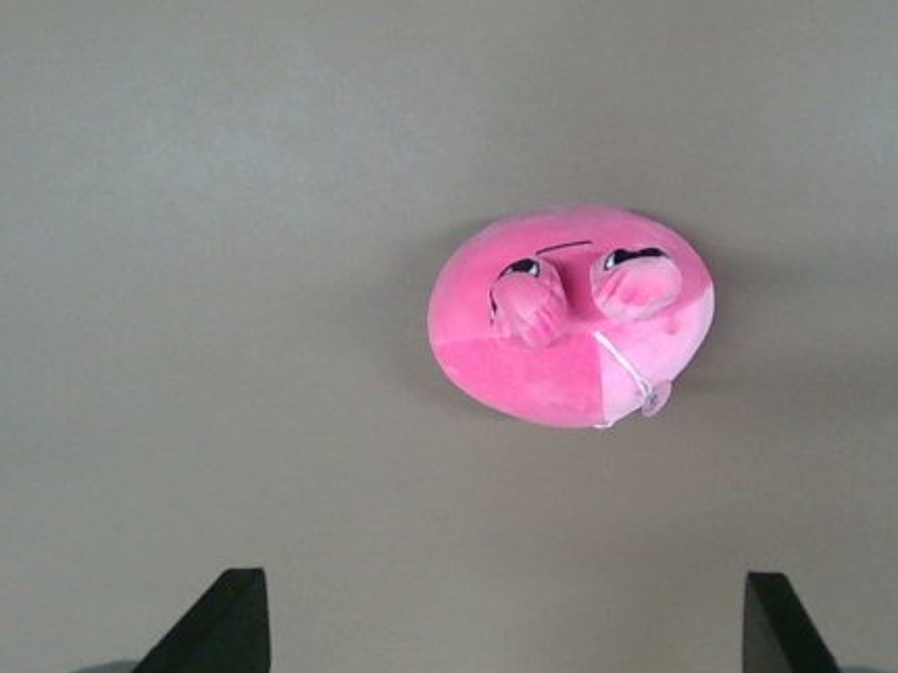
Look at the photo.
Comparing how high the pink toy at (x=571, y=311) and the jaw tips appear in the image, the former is higher.
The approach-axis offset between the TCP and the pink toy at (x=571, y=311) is 32 cm.
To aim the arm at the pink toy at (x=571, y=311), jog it 2 cm right and 4 cm up.
